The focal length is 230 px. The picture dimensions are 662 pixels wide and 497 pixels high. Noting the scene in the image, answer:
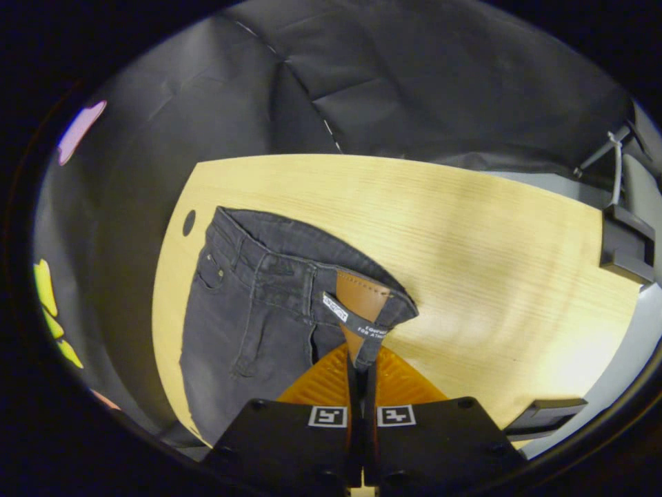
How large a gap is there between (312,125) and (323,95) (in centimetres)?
13.3

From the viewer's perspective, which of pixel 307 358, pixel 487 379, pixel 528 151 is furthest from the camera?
pixel 528 151

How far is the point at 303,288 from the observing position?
0.18 metres

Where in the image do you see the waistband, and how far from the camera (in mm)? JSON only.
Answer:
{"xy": [304, 273], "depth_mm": 179}

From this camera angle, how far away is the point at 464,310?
0.12 meters

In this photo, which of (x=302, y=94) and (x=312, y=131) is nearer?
(x=302, y=94)

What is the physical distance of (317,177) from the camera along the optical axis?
0.22 m

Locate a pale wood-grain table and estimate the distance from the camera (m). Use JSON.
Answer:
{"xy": [503, 276], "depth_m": 0.112}

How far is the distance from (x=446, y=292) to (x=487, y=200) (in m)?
0.08

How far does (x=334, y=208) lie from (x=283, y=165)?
4.65 inches

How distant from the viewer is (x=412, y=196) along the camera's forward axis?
0.16 meters

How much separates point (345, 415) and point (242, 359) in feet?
0.63

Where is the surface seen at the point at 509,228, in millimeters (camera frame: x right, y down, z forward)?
(123, -18, 116)

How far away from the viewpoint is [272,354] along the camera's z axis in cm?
18.3

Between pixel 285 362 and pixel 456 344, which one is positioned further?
pixel 285 362

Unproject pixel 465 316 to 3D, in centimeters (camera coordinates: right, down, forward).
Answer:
(8.7, 5.1, 12.0)

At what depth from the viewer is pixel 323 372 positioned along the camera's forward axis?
0.10 metres

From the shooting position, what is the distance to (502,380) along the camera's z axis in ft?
0.30

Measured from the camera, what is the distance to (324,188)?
0.21 meters
